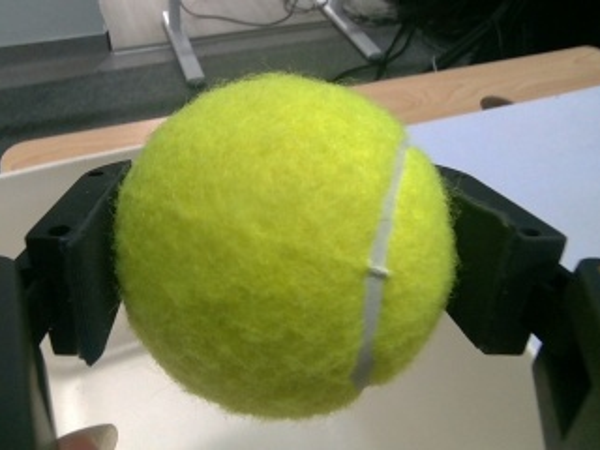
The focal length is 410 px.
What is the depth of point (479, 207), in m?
0.084
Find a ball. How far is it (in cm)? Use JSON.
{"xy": [280, 244], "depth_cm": 5.0}
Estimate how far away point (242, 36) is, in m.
1.771
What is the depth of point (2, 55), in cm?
147.2
